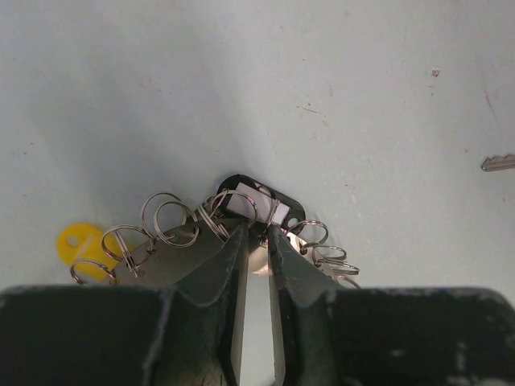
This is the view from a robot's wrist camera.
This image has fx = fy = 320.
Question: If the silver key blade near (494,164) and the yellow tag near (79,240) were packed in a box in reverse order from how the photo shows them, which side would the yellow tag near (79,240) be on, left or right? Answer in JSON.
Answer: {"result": "right"}

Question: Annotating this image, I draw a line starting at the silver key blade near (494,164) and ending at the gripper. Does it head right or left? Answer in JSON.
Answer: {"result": "left"}

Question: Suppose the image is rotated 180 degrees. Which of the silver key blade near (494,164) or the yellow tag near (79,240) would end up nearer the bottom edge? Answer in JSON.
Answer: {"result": "the silver key blade"}

